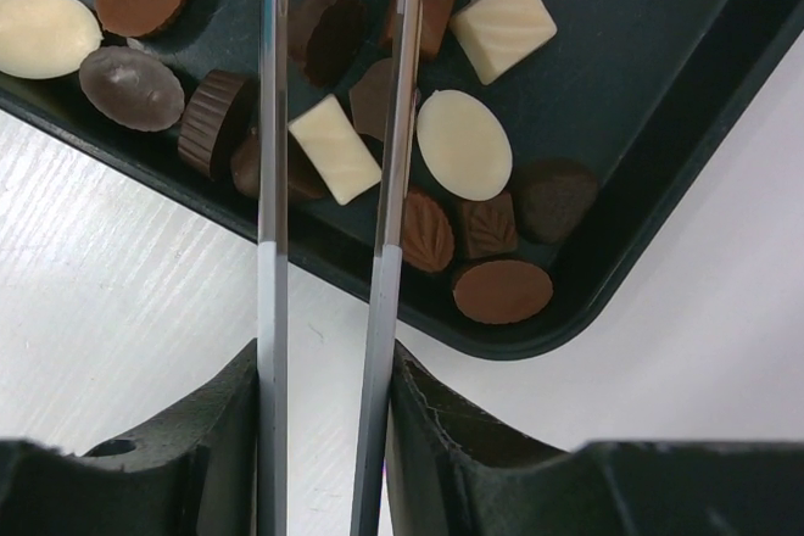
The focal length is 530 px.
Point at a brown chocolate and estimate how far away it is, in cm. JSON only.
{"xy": [219, 110], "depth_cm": 17.0}
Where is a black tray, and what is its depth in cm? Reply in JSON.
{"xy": [624, 100], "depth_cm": 19.0}
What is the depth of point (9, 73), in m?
0.173
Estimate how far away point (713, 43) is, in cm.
18.0
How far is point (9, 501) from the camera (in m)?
0.033
